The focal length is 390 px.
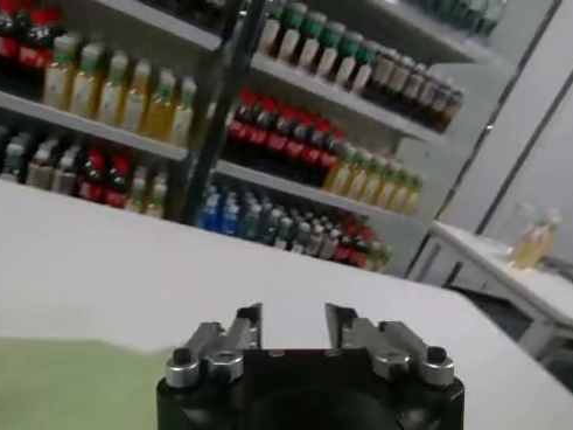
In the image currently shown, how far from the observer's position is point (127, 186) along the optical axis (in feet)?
4.17

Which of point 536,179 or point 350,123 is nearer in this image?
point 350,123

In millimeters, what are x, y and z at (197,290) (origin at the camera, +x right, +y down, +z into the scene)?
(-107, 91, 460)

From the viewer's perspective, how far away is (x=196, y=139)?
1195 mm

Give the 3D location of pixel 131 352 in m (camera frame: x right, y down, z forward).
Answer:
(-0.139, 0.122, 0.336)

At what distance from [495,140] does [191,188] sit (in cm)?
198.9

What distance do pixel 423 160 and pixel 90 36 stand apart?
1387 mm

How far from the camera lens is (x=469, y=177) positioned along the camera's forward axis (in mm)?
2454

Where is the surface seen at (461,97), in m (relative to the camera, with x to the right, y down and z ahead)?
(0.680, -0.455, 1.522)

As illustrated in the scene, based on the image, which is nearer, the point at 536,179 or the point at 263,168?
the point at 263,168

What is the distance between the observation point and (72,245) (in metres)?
0.44

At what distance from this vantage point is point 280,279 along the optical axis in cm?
56.9

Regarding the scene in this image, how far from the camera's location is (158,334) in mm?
369

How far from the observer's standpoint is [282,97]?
1.57 metres

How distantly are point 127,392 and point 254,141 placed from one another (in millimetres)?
1108

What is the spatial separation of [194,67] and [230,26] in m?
0.34

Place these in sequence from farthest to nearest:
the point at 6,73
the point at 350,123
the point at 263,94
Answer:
the point at 350,123, the point at 263,94, the point at 6,73

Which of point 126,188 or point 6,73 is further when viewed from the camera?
point 126,188

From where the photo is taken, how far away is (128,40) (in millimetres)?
1321

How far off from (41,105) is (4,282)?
35.79 inches

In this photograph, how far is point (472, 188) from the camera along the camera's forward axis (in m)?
2.50

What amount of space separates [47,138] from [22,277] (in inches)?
44.05

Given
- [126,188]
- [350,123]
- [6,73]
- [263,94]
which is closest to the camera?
[6,73]
